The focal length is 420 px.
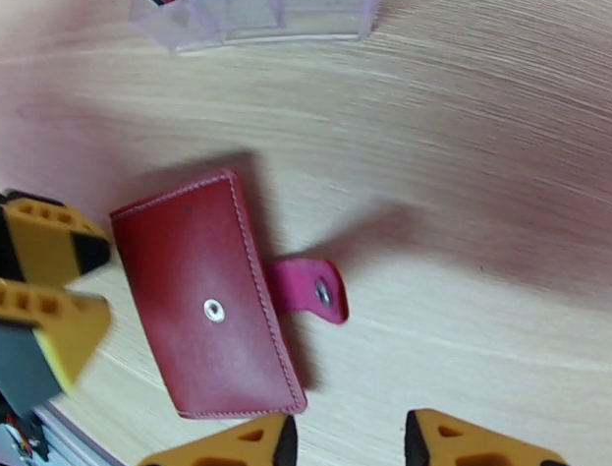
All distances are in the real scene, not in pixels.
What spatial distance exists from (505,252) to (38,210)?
213 millimetres

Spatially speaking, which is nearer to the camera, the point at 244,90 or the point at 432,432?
the point at 432,432

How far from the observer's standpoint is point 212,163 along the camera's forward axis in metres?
0.17

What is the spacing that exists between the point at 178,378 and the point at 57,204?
109mm

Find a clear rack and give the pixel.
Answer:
(273, 8)

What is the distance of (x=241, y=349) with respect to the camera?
6.51 inches

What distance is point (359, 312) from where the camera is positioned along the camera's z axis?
0.16m

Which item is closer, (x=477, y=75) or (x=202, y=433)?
(x=477, y=75)

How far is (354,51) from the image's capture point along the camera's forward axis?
5.55 inches

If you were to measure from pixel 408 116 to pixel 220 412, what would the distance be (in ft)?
0.50

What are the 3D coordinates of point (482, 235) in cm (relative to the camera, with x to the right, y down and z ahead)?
(6.1, 0.1, 13.5)

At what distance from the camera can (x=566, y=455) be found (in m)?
0.13

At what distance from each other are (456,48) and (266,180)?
88mm

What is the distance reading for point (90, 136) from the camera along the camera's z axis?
20.2 centimetres

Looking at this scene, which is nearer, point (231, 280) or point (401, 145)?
point (401, 145)

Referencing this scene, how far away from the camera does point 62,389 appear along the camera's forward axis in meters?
0.14

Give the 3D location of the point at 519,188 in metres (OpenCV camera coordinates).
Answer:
(0.072, -0.015, 0.127)

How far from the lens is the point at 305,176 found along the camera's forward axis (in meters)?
0.16

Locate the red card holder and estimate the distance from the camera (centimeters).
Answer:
[203,309], 16.9 centimeters
